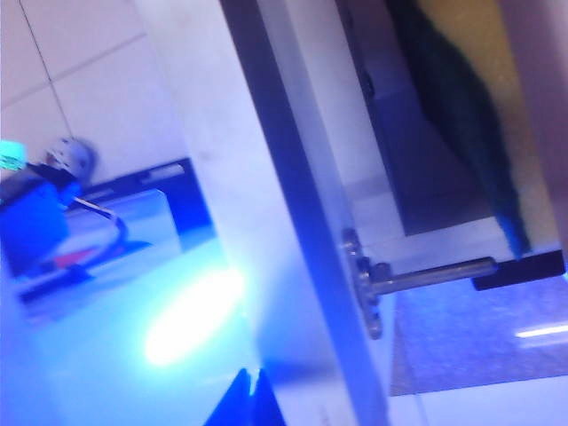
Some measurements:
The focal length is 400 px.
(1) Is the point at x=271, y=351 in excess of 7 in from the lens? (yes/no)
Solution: No
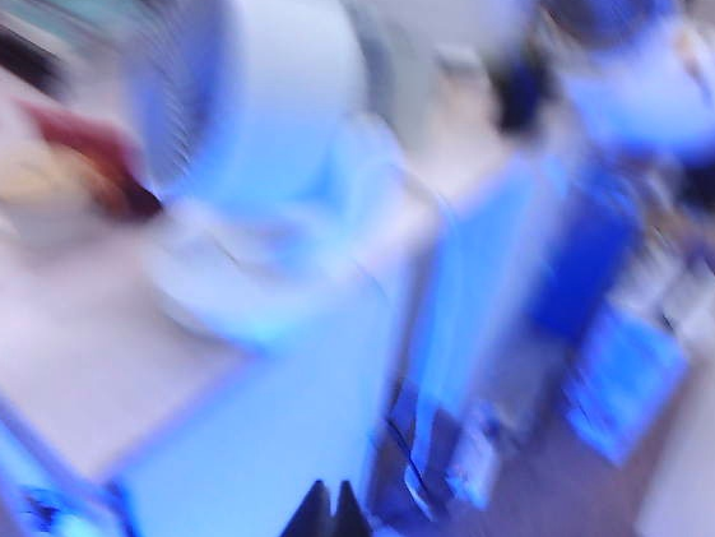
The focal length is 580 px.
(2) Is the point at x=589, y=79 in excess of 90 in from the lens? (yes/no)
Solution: No
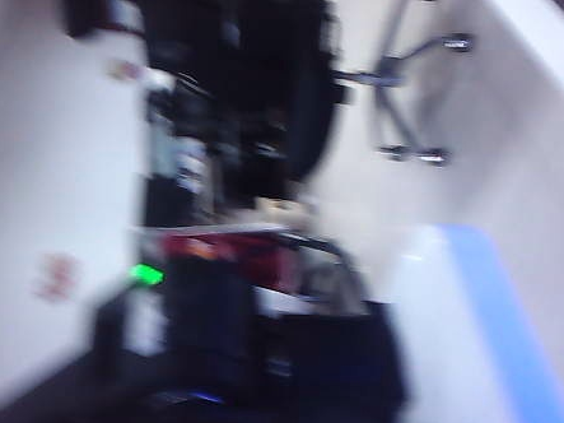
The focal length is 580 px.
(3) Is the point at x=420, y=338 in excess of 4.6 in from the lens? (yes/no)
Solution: Yes
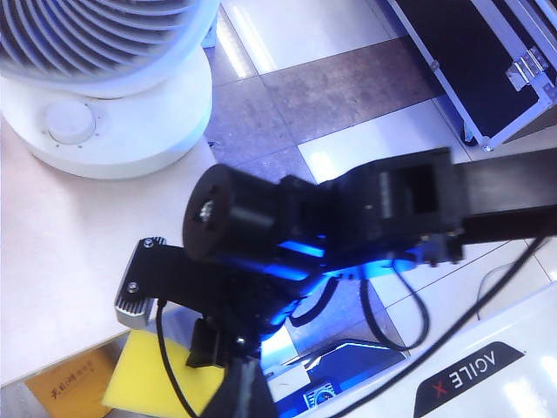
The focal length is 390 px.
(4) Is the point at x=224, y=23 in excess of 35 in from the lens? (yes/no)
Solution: Yes
